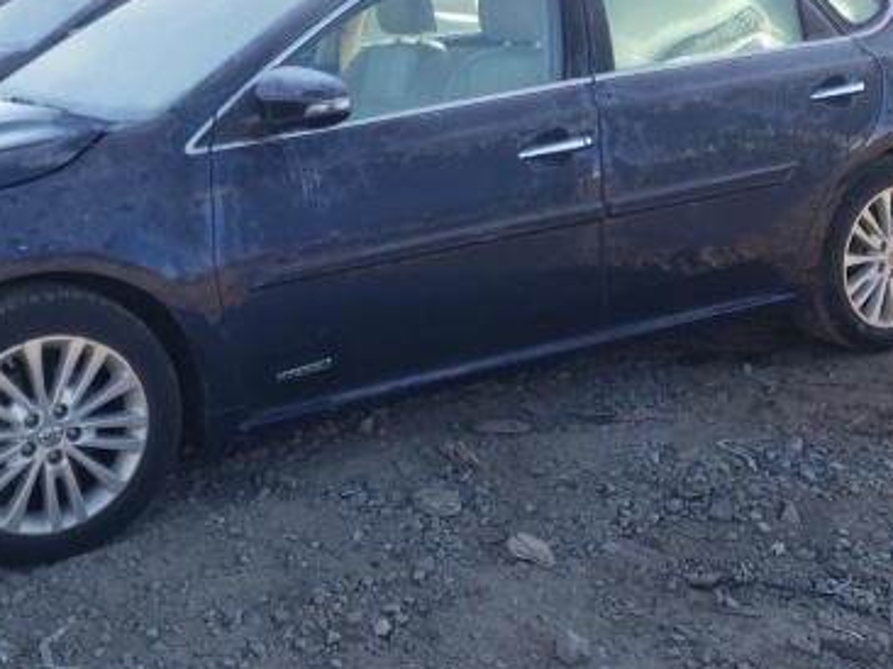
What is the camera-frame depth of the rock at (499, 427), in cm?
411.3
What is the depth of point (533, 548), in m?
3.405
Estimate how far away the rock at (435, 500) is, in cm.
366.6
